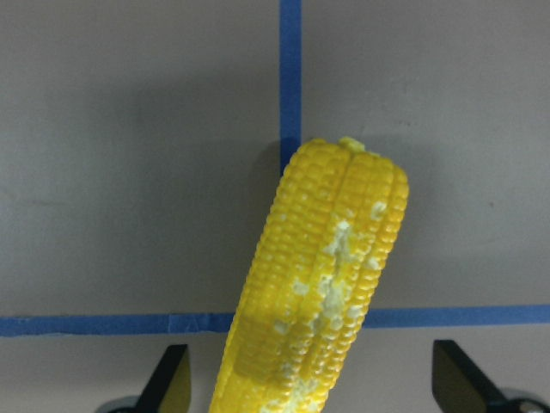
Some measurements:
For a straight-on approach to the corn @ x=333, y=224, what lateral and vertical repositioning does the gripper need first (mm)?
Right 8 mm, up 53 mm.
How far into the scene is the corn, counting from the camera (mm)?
About 144 mm.
